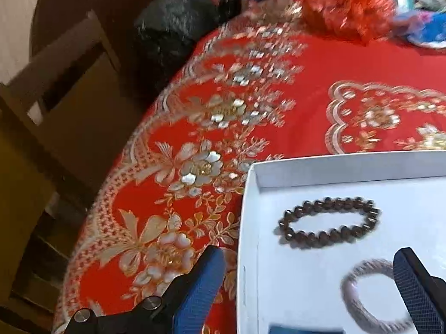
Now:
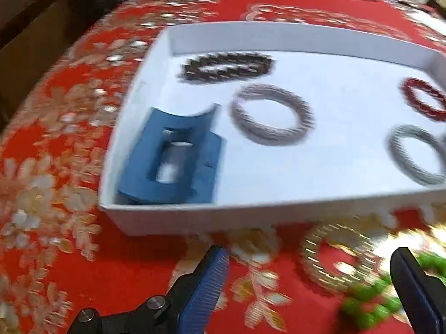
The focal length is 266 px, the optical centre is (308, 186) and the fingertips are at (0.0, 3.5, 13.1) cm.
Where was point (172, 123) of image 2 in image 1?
out of view
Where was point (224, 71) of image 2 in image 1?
[326, 233]
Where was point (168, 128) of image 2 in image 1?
out of view
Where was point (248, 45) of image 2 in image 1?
[343, 175]
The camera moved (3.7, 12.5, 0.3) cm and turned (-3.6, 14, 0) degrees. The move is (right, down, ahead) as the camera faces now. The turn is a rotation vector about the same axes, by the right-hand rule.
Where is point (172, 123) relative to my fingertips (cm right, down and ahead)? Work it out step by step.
Same point in image 1: out of view, so can't triangulate
Estimated depth: about 14.1 cm
Right of the camera: about -8.2 cm
Down from the camera: about -3.8 cm
Offset = (right, down, depth) - fingertips = (-8.2, -3.8, 14.1) - (0.0, 3.5, 13.1) = (-8.2, -7.3, 1.0) cm
Is that point where the fingertips would close? no
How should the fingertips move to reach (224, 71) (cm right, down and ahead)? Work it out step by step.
Same point in image 1: (326, 233)
Lens distortion: too large to triangulate
Estimated depth: about 20.8 cm
Right of the camera: about -7.3 cm
Down from the camera: about -10.0 cm
Offset = (right, down, depth) - fingertips = (-7.3, -10.0, 20.8) - (0.0, 3.5, 13.1) = (-7.3, -13.5, 7.7) cm
Is that point where the fingertips would close? no
